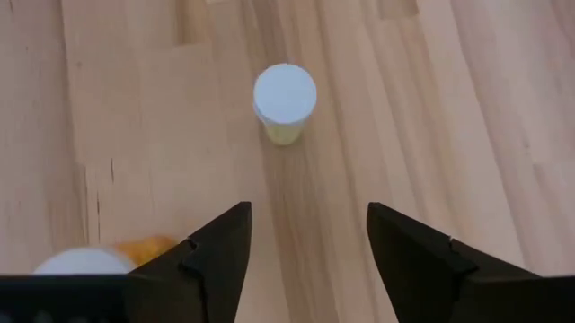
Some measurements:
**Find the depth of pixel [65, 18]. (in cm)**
18.9 cm

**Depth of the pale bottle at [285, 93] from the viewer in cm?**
12.3 cm

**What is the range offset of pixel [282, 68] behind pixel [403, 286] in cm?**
4.3 cm

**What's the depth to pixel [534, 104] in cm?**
18.5 cm

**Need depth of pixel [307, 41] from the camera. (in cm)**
18.9 cm

